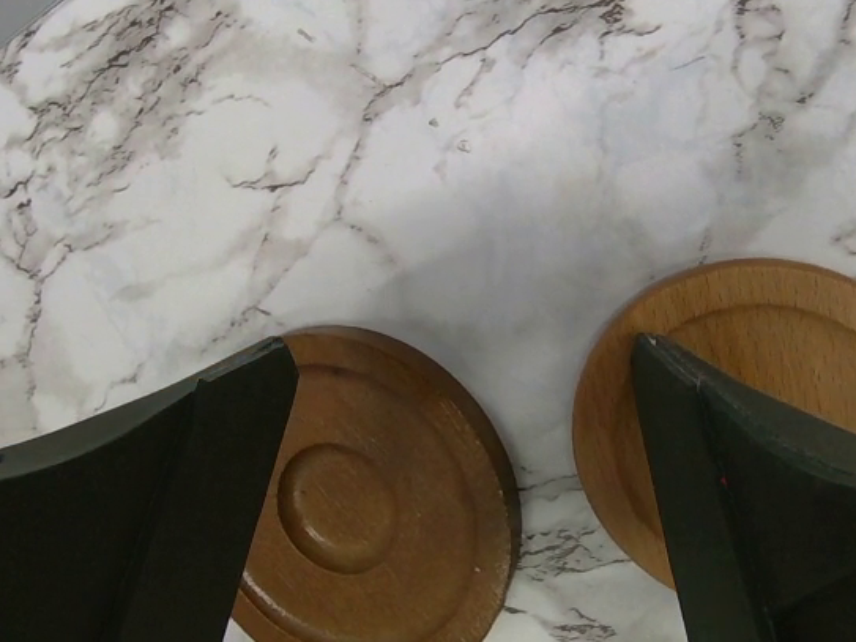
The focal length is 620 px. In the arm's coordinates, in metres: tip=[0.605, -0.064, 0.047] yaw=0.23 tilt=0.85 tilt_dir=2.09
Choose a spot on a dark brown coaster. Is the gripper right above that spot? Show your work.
Dark brown coaster: pixel (375, 500)
Going straight down, the gripper lands at: (490, 332)
Gap right in the image ≈ -0.035 m
Gap up in the image ≈ -0.051 m
Image right, in the arm's axes = (cos(yaw), sin(yaw)) = (cos(0.23), sin(0.23)) = (0.974, 0.228)
Image up, in the arm's axes = (-sin(yaw), cos(yaw)) = (-0.228, 0.974)
Move = gap right · image right + gap up · image up = -0.035 · (0.974, 0.228) + (-0.051) · (-0.228, 0.974) = (-0.022, -0.058) m
Goal = tip + move = (0.605, -0.064) + (-0.022, -0.058) = (0.583, -0.122) m
Distance to move = √((-0.022)² + (-0.058)²) = 0.062 m
Lined up (within 0.02 m)? 0.062 ≥ 0.02, so no
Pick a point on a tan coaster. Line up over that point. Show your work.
Tan coaster: pixel (777, 360)
Going straight down, the gripper lands at: (490, 332)
Gap right in the image ≈ 0.072 m
Gap up in the image ≈ -0.003 m
Image right, in the arm's axes = (cos(yaw), sin(yaw)) = (cos(0.23), sin(0.23)) = (0.974, 0.228)
Image up, in the arm's axes = (-sin(yaw), cos(yaw)) = (-0.228, 0.974)
Move = gap right · image right + gap up · image up = 0.072 · (0.974, 0.228) + (-0.003) · (-0.228, 0.974) = (0.071, 0.013) m
Goal = tip + move = (0.605, -0.064) + (0.071, 0.013) = (0.676, -0.051) m
Distance to move = √(0.071² + 0.013²) = 0.072 m
Lined up already (within 0.02 m)? 0.072 ≥ 0.02, so no
